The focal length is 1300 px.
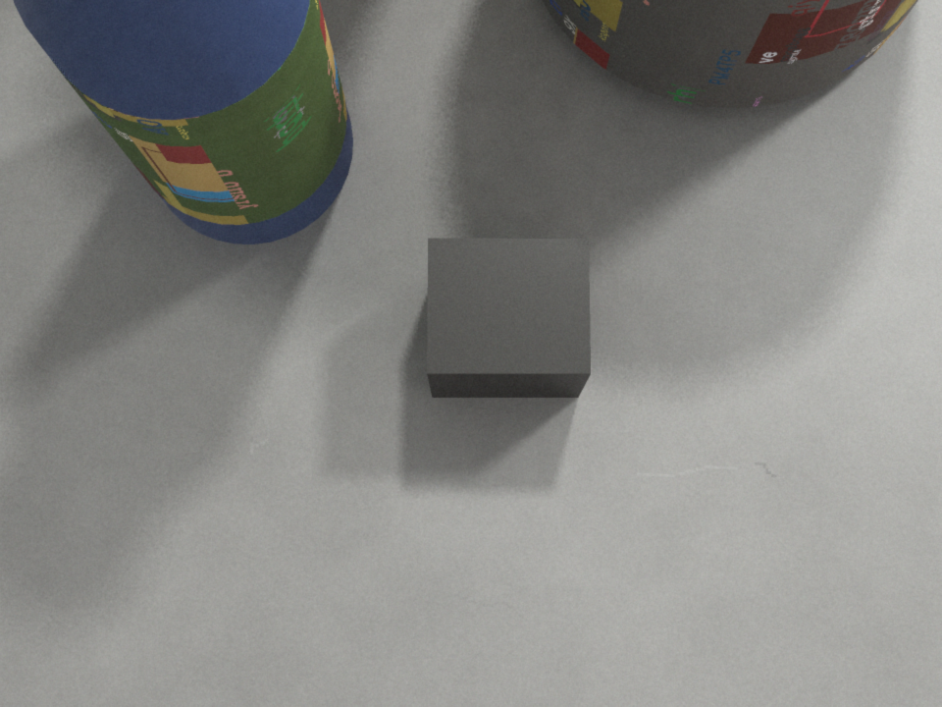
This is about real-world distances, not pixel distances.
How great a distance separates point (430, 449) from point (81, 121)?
0.10 meters

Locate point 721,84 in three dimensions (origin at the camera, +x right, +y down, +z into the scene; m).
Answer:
(0.049, -0.053, 0.256)

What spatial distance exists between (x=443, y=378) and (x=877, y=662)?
0.333 feet

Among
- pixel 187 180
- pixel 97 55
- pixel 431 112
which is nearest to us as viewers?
pixel 97 55

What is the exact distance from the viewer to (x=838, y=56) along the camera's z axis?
0.822ft

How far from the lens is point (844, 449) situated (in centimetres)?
26.1

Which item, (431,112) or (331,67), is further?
(431,112)

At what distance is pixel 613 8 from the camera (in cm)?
24.3

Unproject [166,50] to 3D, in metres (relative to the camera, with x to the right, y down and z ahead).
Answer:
(-0.042, -0.042, 0.180)

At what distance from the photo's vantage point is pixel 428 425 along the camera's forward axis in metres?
0.26

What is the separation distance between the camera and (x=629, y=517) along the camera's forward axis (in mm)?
259

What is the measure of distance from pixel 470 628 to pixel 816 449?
0.255 ft

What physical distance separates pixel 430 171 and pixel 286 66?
73 mm

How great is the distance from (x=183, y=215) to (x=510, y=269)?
6.8cm

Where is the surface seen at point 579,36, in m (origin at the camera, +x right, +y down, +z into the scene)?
(0.022, -0.064, 0.265)

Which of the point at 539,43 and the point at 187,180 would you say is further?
the point at 539,43

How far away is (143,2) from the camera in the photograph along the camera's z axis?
6.78 inches

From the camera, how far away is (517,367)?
235 mm

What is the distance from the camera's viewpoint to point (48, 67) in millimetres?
276

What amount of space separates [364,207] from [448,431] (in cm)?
5.0

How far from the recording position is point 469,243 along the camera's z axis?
23.9 centimetres

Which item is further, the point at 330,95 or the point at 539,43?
the point at 539,43

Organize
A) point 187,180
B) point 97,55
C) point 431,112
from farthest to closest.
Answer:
1. point 431,112
2. point 187,180
3. point 97,55
